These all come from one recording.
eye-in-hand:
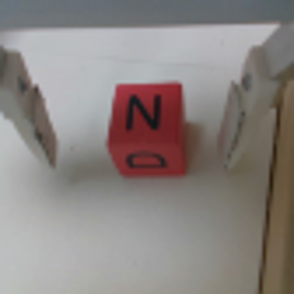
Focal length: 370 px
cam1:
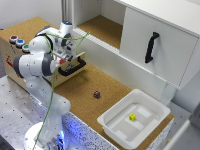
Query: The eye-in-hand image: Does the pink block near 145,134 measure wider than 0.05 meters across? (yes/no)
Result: No.
